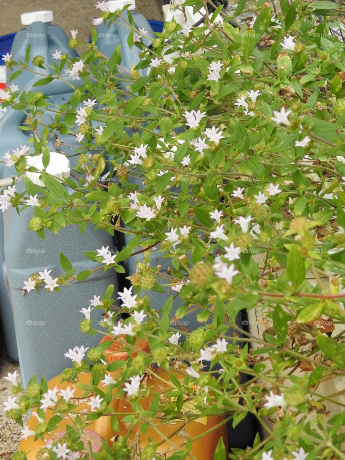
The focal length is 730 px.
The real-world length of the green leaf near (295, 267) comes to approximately four centimetres.
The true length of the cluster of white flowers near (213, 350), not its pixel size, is three centimetres.
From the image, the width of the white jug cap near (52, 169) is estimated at six centimetres.
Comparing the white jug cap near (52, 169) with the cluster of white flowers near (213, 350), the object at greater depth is the white jug cap.
